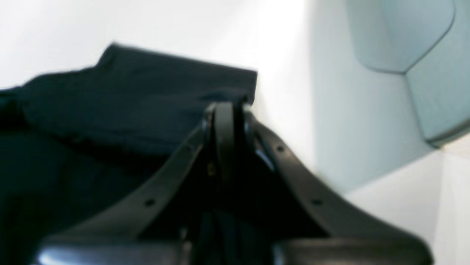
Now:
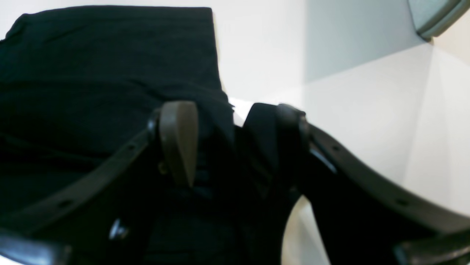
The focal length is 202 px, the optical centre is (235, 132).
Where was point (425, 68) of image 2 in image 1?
[439, 179]
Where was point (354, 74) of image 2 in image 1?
[369, 194]
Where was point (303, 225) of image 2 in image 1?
out of view
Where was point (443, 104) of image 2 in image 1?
[464, 220]
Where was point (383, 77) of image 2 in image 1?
[398, 194]
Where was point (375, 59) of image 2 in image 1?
[388, 173]
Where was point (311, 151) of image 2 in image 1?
on the gripper
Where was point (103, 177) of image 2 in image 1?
on the gripper
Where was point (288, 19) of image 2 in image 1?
[298, 135]
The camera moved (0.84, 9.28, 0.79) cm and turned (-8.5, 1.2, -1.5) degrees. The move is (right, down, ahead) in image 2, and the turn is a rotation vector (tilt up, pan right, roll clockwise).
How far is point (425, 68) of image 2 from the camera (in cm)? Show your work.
Match in image 1: (439, 179)
Lens distortion: small
With the camera's turn undone = (439, 179) rotated by (8.5, -1.2, 1.5) degrees = (425, 153)
Shift in y = 153 - 68 = 85 px
Pixels from centre = 153 - 132 = 21 px
Depth = (focal length * move down - pixels from centre * move ahead) / shift = (202 * 9.28 - 21 * 0.79) / 85 = (1874.56 - 16.59) / 85 = 1857.97 / 85 = 21.9 cm
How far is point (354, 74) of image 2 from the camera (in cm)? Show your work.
Match in image 1: (369, 194)
Lens distortion: small
With the camera's turn undone = (369, 194) rotated by (8.5, -1.2, 1.5) degrees = (357, 165)
Shift in y = 165 - 74 = 91 px
Pixels from centre = 165 - 132 = 33 px
Depth = (focal length * move down - pixels from centre * move ahead) / shift = (202 * 9.28 - 33 * 0.79) / 91 = (1874.56 - 26.07) / 91 = 1848.49 / 91 = 20.3 cm
